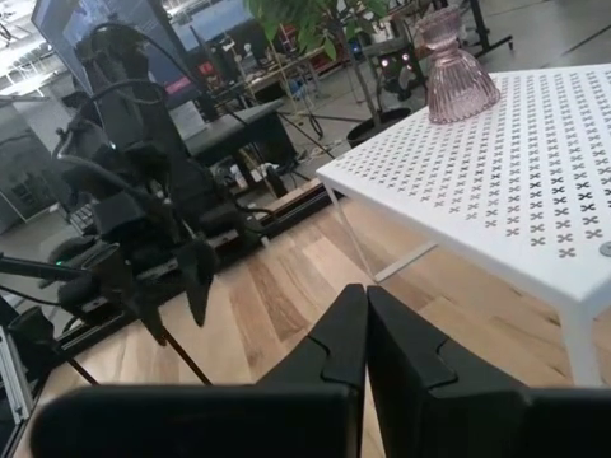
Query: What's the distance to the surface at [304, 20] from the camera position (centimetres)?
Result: 60.5 centimetres
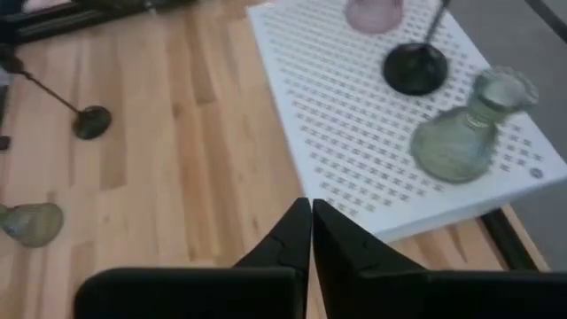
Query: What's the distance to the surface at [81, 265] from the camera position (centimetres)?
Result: 41.8 centimetres
